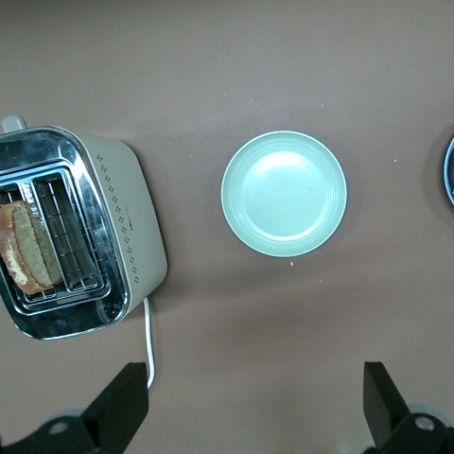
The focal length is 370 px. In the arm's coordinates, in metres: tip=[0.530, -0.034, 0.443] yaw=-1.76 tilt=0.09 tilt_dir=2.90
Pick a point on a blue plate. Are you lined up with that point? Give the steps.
Blue plate: at (284, 184)
Spot straight below the gripper: (275, 222)
Error right in the image ≈ 0.016 m
Error up in the image ≈ 0.060 m
Image right, in the arm's axes = (cos(yaw), sin(yaw)) = (cos(-1.76), sin(-1.76)) = (-0.188, -0.982)
Image up, in the arm's axes = (-sin(yaw), cos(yaw)) = (0.982, -0.188)
Move = error right · image right + error up · image up = 0.016 · (-0.188, -0.982) + 0.060 · (0.982, -0.188) = (0.056, -0.027) m
Goal = tip + move = (0.530, -0.034) + (0.056, -0.027) = (0.586, -0.061) m
Distance to move = √(0.056² + (-0.027)²) = 0.062 m
Lined up (within 0.02 m)? 0.062 ≥ 0.02, so no
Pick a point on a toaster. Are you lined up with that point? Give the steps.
Toaster: at (80, 182)
Spot straight below the gripper: (275, 222)
Error right in the image ≈ -0.218 m
Error up in the image ≈ 0.075 m
Image right, in the arm's axes = (cos(yaw), sin(yaw)) = (cos(-1.76), sin(-1.76)) = (-0.188, -0.982)
Image up, in the arm's axes = (-sin(yaw), cos(yaw)) = (0.982, -0.188)
Move = error right · image right + error up · image up = -0.218 · (-0.188, -0.982) + 0.075 · (0.982, -0.188) = (0.115, 0.200) m
Goal = tip + move = (0.530, -0.034) + (0.115, 0.200) = (0.645, 0.166) m
Distance to move = √(0.115² + 0.200²) = 0.231 m
Lined up (within 0.02 m)? 0.231 ≥ 0.02, so no
